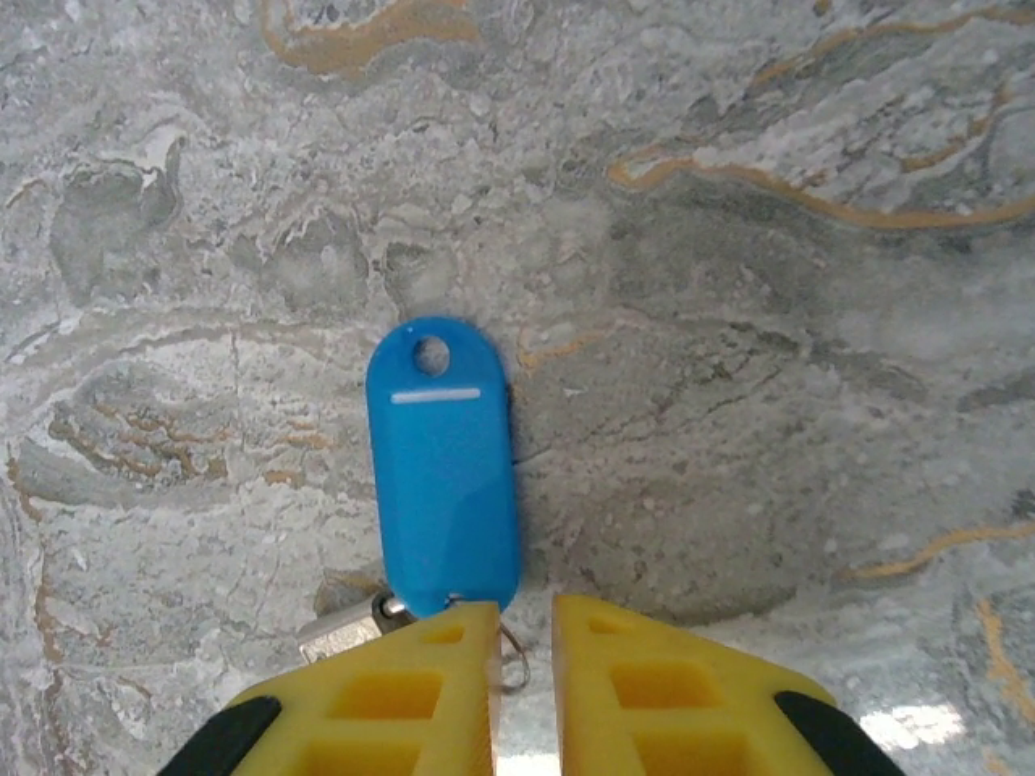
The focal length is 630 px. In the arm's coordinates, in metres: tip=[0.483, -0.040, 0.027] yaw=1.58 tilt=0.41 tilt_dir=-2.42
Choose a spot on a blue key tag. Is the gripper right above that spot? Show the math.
Blue key tag: pixel (439, 485)
Where the gripper would land: (540, 602)
Error right in the picture ≈ -0.015 m
Error up in the picture ≈ 0.021 m
Picture right, in the arm's axes = (cos(yaw), sin(yaw)) = (cos(1.58), sin(1.58)) = (-0.009, 1.000)
Picture up, in the arm's axes = (-sin(yaw), cos(yaw)) = (-1.000, -0.009)
Move = error right * picture right + error up * picture up = -0.015 * (-0.009, 1.000) + 0.021 * (-1.000, -0.009) = (-0.021, -0.015) m
New position = tip + move = (0.483, -0.040) + (-0.021, -0.015) = (0.462, -0.055) m
Length of the move = sqrt((-0.021)^2 + (-0.015)^2) = 0.026 m
Lined up (within 0.02 m)? 0.026 >= 0.02, so no
